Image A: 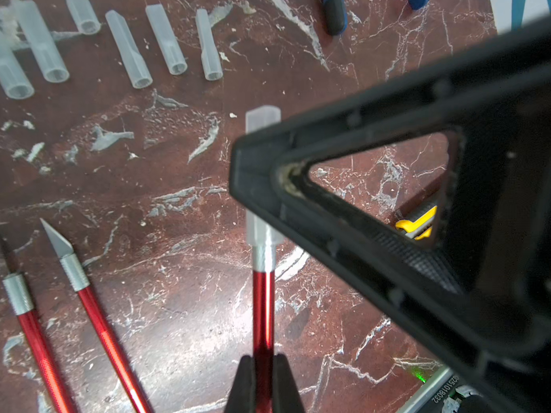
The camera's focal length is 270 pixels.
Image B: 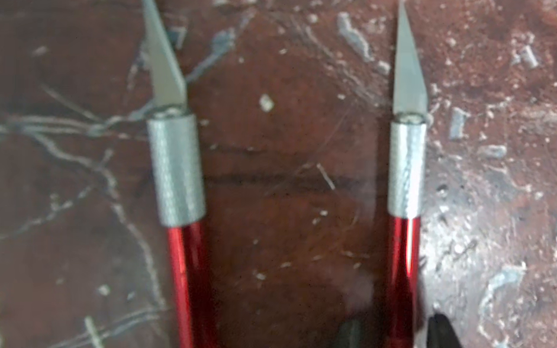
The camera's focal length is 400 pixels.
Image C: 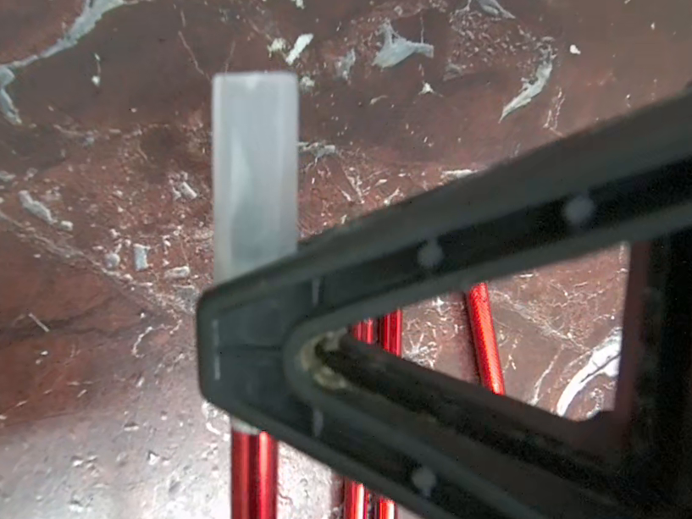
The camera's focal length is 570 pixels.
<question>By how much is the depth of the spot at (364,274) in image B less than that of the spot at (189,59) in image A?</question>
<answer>9.0cm.</answer>
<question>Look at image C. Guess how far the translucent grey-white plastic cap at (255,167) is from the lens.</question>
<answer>Approx. 7.9cm.</answer>
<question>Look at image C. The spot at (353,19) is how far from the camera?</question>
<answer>Approx. 19.8cm.</answer>
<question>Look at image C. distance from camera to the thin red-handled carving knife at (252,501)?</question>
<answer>Approx. 8.1cm.</answer>
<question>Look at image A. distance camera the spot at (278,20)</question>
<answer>Approx. 22.0cm.</answer>
